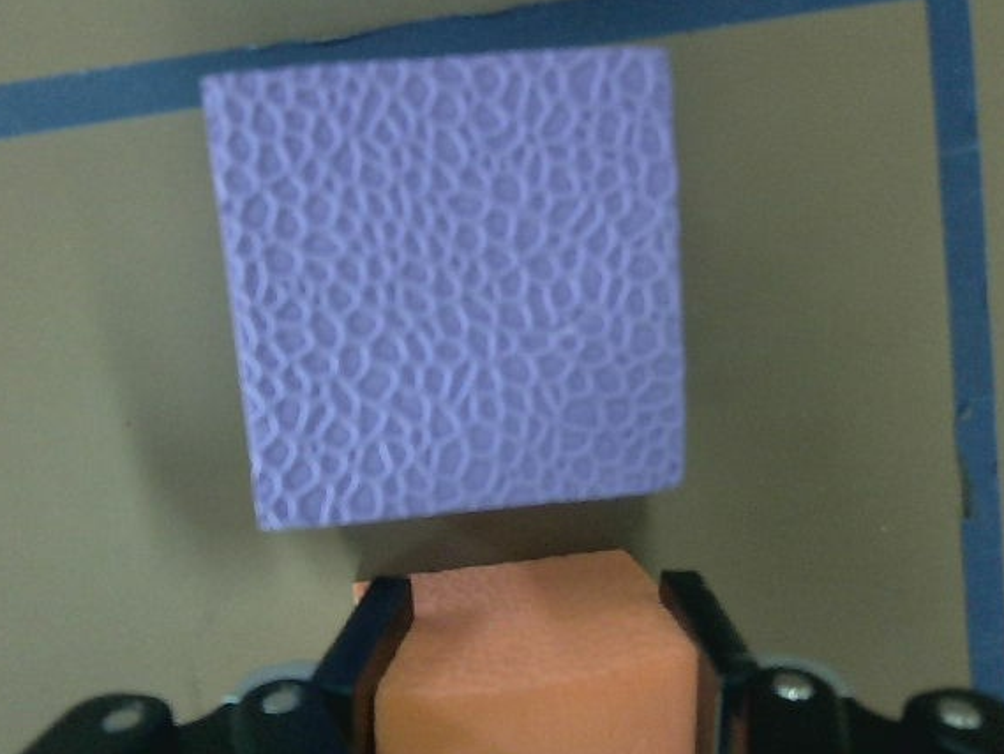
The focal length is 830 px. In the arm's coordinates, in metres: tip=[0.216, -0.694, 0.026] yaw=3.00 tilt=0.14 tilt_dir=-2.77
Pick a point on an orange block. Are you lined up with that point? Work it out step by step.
Orange block: at (537, 700)
Where the gripper would land: (534, 614)
Offset right in the image ≈ -0.005 m
Offset up in the image ≈ -0.001 m
Image right, in the arm's axes = (cos(yaw), sin(yaw)) = (cos(3.00), sin(3.00)) = (-0.990, 0.141)
Image up, in the arm's axes = (-sin(yaw), cos(yaw)) = (-0.141, -0.990)
Move = offset right × image right + offset up × image up = -0.005 × (-0.990, 0.141) + (-0.001) × (-0.141, -0.990) = (0.005, 0.000) m
Target = tip + move = (0.216, -0.694) + (0.005, 0.000) = (0.221, -0.694) m
Length of the move = √(0.005² + 0.000²) = 0.005 m
Lined up (within 0.02 m)? 0.005 < 0.02, so yes
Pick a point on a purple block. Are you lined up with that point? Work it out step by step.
Purple block: at (450, 230)
Where the gripper would land: (534, 614)
Offset right in the image ≈ -0.017 m
Offset up in the image ≈ 0.069 m
Image right, in the arm's axes = (cos(yaw), sin(yaw)) = (cos(3.00), sin(3.00)) = (-0.990, 0.141)
Image up, in the arm's axes = (-sin(yaw), cos(yaw)) = (-0.141, -0.990)
Move = offset right × image right + offset up × image up = -0.017 × (-0.990, 0.141) + 0.069 × (-0.141, -0.990) = (0.007, -0.071) m
Target = tip + move = (0.216, -0.694) + (0.007, -0.071) = (0.223, -0.765) m
Length of the move = √(0.007² + (-0.071)²) = 0.071 m
Lined up (within 0.02 m)? 0.071 ≥ 0.02, so no
